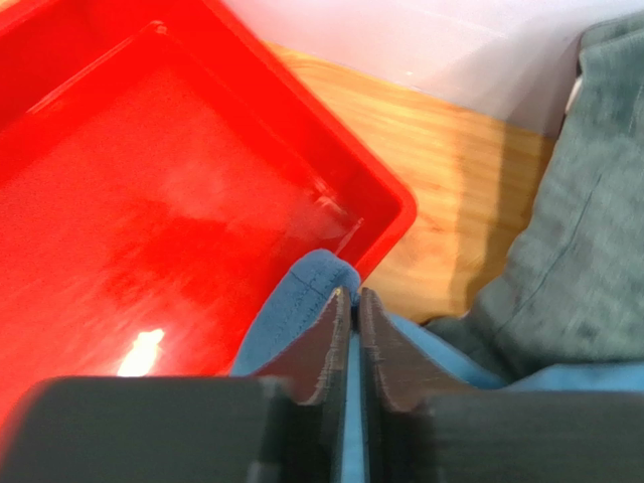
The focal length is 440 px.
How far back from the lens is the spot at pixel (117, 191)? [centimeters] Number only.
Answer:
36.4
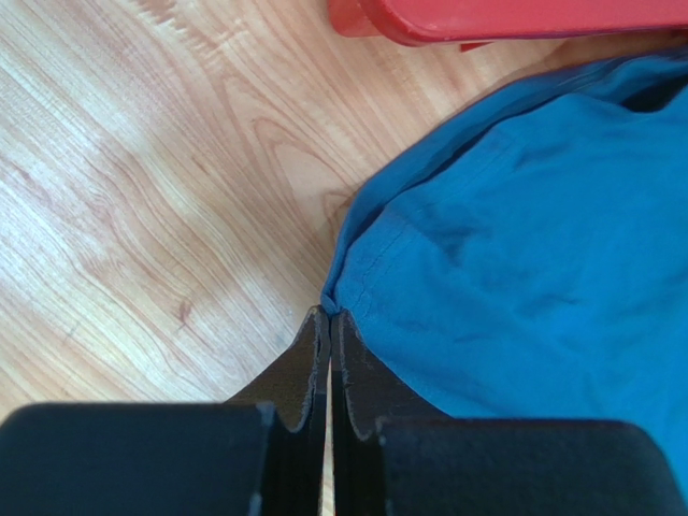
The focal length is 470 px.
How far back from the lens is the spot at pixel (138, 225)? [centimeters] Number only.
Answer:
18.1
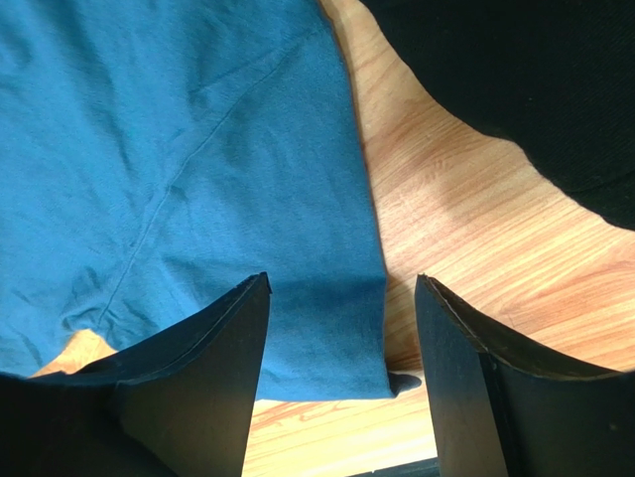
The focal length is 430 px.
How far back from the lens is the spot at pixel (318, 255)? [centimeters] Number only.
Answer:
20.1
